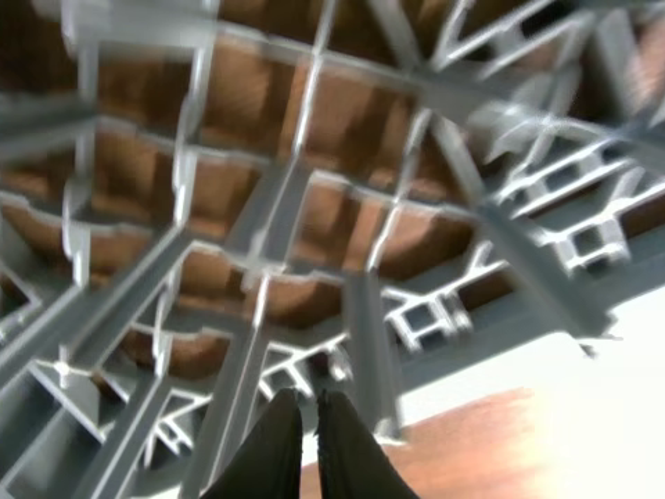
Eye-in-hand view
| camera-to-pixel (259, 69) distance | 175 mm |
| range to pixel (276, 459) | 64 mm |
| farther target (pixel (355, 433), pixel (625, 69)) | pixel (625, 69) |
| sensor-to-pixel (27, 175) distance | 193 mm |
| larger camera distance pixel (543, 277) or pixel (218, 162) | pixel (218, 162) |
